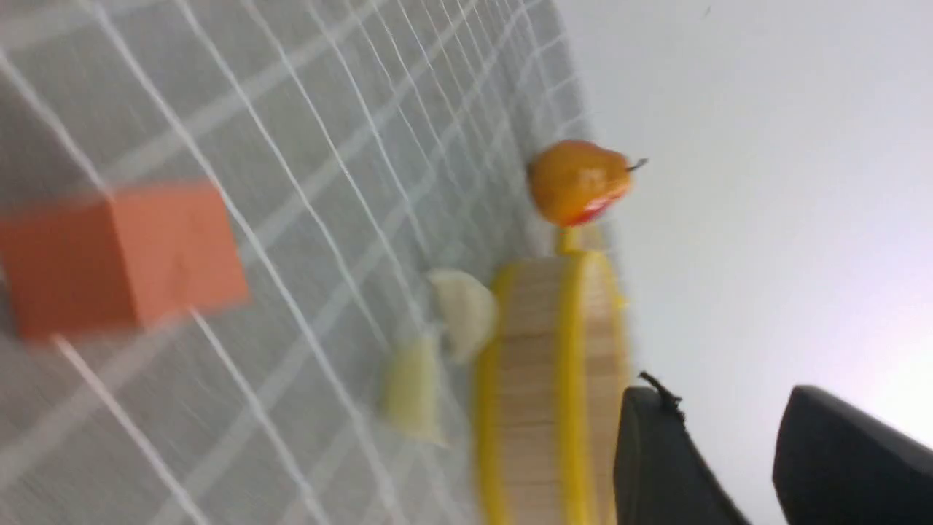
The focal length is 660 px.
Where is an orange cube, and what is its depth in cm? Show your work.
Pixel: (119, 255)
Endpoints: (109, 195), (133, 330)
Apparent size = √((133 − 109)² + (330 − 195)²) = 137 px
True size ≈ 2.9 cm
Depth = focal length × true size ÷ apparent size = 660 × 2.9 ÷ 137 = 14.0 cm
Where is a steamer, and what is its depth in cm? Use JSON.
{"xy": [546, 380], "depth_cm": 38.7}
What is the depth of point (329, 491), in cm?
27.8
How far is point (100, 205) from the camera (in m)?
0.139
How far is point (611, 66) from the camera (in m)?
0.756
